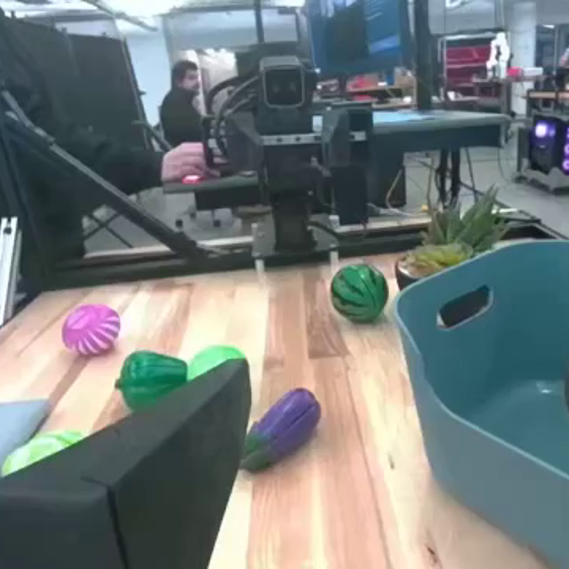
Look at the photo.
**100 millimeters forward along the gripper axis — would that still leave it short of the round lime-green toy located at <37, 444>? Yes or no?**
yes

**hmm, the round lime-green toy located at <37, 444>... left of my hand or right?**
left

